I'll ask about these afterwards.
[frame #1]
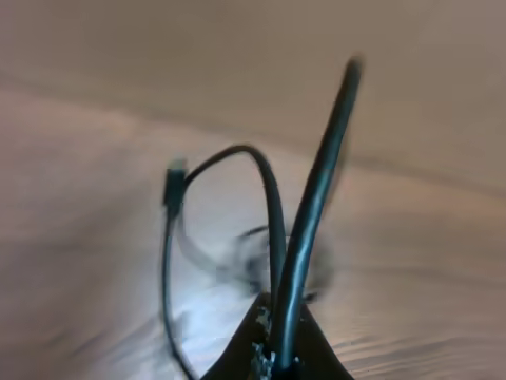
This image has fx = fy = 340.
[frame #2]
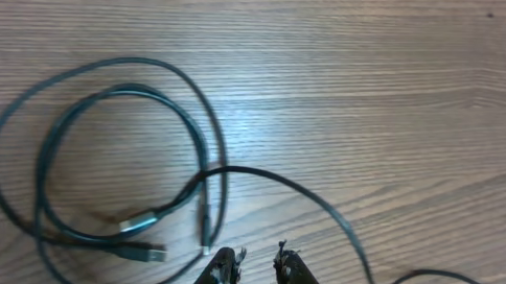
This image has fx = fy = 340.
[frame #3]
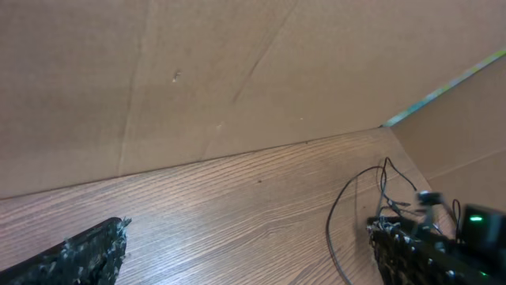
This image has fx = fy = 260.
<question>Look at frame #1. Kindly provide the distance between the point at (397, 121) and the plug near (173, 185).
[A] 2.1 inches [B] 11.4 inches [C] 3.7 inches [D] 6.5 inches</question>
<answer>B</answer>
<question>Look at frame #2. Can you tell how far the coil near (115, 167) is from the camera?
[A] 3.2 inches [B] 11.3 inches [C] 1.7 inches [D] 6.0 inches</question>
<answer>B</answer>
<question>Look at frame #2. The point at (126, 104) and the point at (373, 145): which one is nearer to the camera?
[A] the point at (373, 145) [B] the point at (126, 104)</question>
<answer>B</answer>
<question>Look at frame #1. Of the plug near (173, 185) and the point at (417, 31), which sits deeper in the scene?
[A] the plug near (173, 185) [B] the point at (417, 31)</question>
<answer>A</answer>
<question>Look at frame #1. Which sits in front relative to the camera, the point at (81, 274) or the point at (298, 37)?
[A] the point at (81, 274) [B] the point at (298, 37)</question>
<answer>B</answer>
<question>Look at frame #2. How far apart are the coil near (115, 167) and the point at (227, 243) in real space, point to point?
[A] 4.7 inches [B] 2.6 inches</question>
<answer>A</answer>
